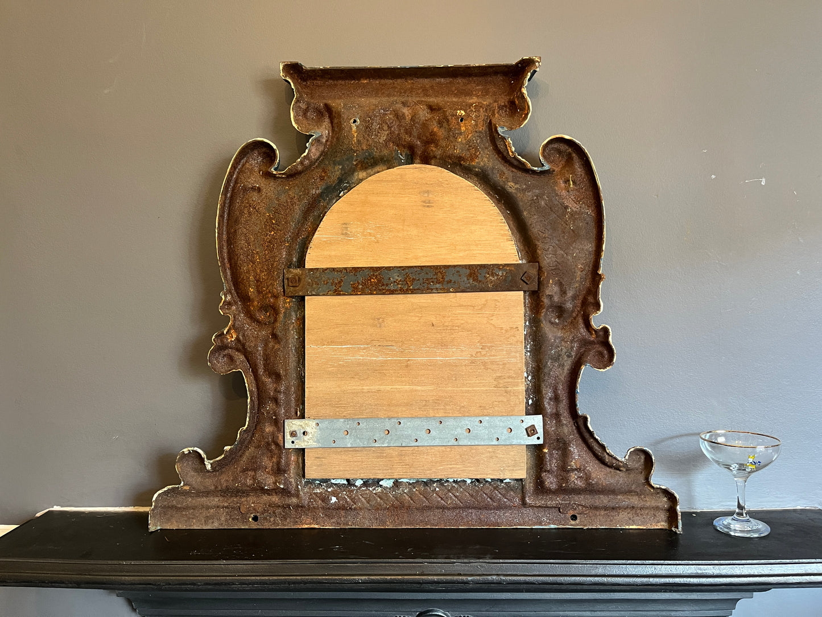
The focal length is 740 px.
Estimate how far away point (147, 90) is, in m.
0.905
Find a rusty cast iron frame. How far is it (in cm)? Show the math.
Location: (273, 317)
Opposite edges: (400, 70), (421, 522)
Span in pixels = √((421 - 400)² + (522 - 70)²) = 452 px
Actual span ≈ 52.5 cm
Depth = focal length × actual span / span in pixels = 740 × 52.5 / 452 = 86.0 cm
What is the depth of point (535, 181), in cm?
85.9
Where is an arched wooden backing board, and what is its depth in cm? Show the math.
Location: (413, 327)
Opposite edges: (413, 164), (416, 476)
Span in pixels = √((416 - 413)² + (476 - 164)²) = 312 px
Actual span ≈ 35.7 cm
Depth = focal length × actual span / span in pixels = 740 × 35.7 / 312 = 84.7 cm
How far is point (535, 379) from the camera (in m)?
0.855
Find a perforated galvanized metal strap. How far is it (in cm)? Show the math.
Location: (415, 430)
Opposite edges: (287, 432), (541, 430)
Span in pixels = √((541 - 287)² + (432 - 430)²) = 254 px
Actual span ≈ 29.0 cm
Depth = focal length × actual span / span in pixels = 740 × 29.0 / 254 = 84.5 cm
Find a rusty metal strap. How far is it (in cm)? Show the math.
Location: (411, 278)
Opposite edges: (283, 280), (537, 273)
Span in pixels = √((537 - 283)² + (280 - 273)²) = 254 px
Actual span ≈ 29.2 cm
Depth = focal length × actual span / span in pixels = 740 × 29.2 / 254 = 85.1 cm
